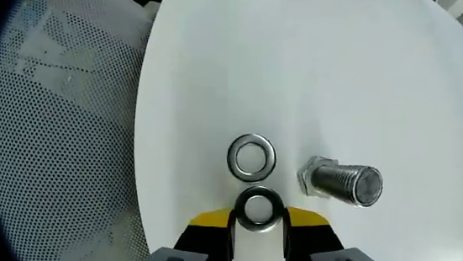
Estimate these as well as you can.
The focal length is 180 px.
1. From where this photo was taken, how far away is the washer at column 256, row 140? In centimeters, please.
13.5 centimeters
2. In this image, is the washer at column 256, row 140 narrower than 2 centimeters? (yes/no)
no
